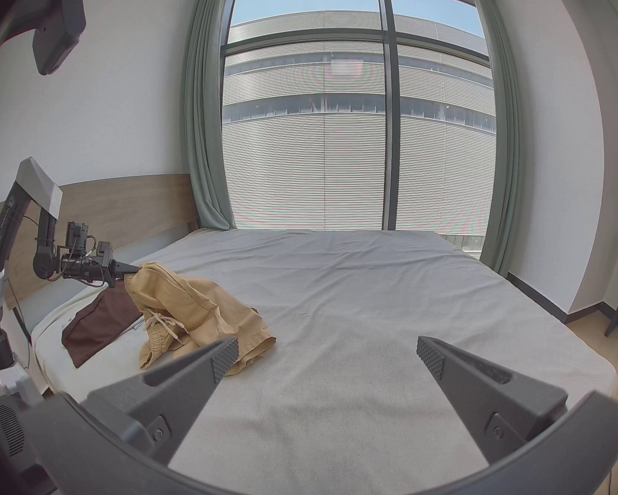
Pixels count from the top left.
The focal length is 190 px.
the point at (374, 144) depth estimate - 1.35m
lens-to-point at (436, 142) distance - 1.18m
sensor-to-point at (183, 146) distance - 1.34m
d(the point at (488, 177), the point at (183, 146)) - 2.59m
